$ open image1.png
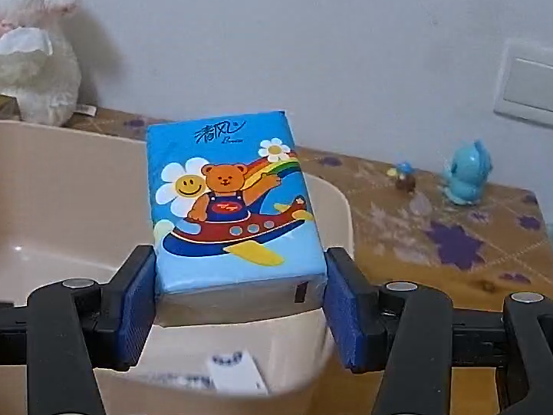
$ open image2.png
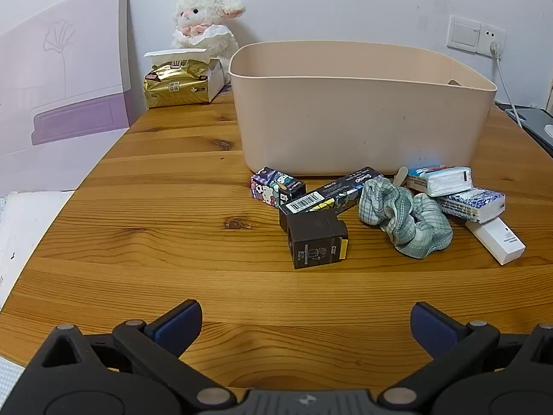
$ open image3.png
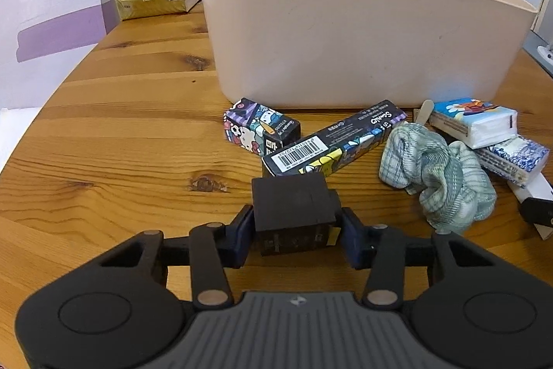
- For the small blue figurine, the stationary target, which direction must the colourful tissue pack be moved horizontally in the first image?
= right
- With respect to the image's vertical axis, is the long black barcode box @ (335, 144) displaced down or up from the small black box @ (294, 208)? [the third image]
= up
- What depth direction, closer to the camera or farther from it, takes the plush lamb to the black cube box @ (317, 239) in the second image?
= closer
